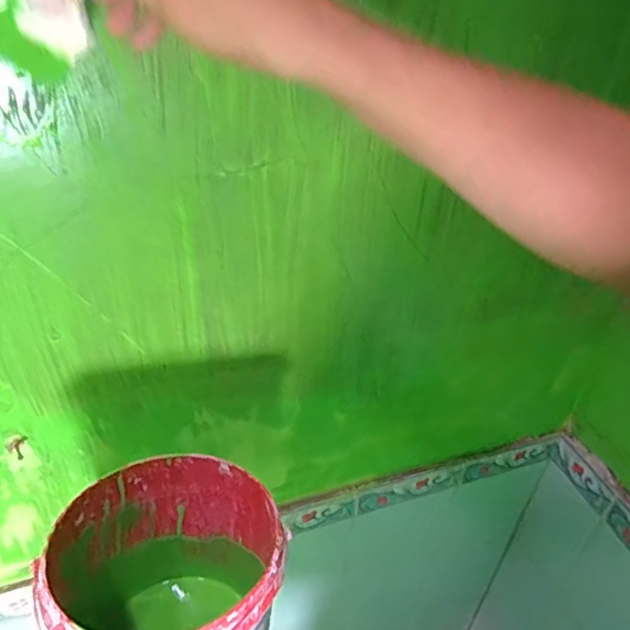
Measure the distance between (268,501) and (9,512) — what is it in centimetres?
36.5

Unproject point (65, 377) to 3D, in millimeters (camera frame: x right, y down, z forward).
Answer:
(-252, 64, 551)

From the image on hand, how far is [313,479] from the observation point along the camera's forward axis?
797mm

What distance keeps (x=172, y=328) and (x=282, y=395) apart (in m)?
0.172

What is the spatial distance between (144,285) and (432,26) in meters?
0.349

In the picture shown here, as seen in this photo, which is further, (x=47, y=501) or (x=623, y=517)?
(x=623, y=517)

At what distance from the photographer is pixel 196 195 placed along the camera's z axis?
0.497 metres

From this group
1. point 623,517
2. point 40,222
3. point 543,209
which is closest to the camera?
point 543,209

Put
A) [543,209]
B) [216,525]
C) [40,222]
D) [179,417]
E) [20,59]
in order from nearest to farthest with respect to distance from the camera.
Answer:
[543,209] < [20,59] < [40,222] < [216,525] < [179,417]

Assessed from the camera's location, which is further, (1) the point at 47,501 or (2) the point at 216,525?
(1) the point at 47,501

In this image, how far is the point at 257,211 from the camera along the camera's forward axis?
20.75 inches

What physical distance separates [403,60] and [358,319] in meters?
0.396

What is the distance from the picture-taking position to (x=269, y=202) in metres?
0.525

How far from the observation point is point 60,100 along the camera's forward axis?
0.425 metres

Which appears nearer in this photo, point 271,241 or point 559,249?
point 559,249

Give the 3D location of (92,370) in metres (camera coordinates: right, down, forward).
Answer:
(-0.228, 0.058, 0.557)

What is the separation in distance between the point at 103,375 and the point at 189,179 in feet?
0.741

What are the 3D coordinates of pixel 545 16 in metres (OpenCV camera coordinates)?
(0.213, -0.274, 0.513)

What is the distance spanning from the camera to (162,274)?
1.732 feet

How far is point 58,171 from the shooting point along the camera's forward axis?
0.445m

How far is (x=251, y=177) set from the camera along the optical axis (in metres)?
0.507

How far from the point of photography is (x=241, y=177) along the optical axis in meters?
0.502

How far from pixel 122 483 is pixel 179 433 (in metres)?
0.164
